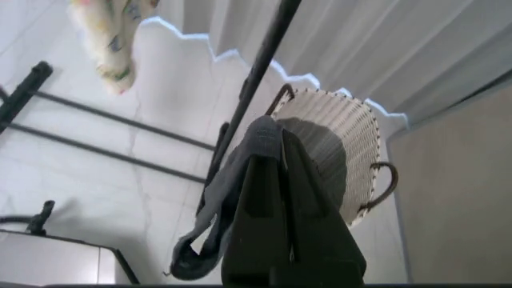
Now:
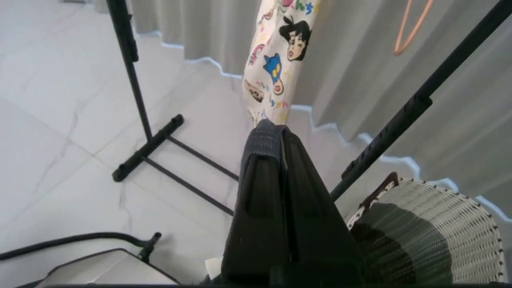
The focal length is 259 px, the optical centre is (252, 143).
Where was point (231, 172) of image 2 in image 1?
[129, 119]
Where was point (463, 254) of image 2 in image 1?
[353, 148]
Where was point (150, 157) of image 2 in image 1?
[15, 121]
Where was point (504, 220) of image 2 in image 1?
[385, 115]
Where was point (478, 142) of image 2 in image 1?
[362, 49]
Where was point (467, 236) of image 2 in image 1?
[356, 132]
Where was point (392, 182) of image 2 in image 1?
[287, 94]
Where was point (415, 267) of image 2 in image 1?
[321, 170]
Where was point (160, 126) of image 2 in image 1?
[17, 81]
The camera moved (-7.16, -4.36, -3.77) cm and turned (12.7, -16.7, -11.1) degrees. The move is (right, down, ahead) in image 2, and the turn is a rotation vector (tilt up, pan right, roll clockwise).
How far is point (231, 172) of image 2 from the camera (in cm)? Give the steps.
Same point in image 1: (129, 119)
Lens distortion: small
Corrected for the turn = (129, 119) rotated by (-12.7, 16.7, 11.1) degrees = (213, 162)
Disparity in x = 213 − 231 = -18 px
Pixels from centre = 213 − 252 = -39 px
Depth = (focal length × move right − pixels from centre × move ahead) / disparity = (259 × (-7.16) − (-39) × (-3.77)) / (-18) = (-1854.44 − 147.03) / (-18) = -2001.47 / (-18) = 111.2 cm
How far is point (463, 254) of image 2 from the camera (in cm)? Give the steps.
Same point in image 1: (353, 148)
Lens distortion: too large to triangulate
Depth ≈ 69.0 cm
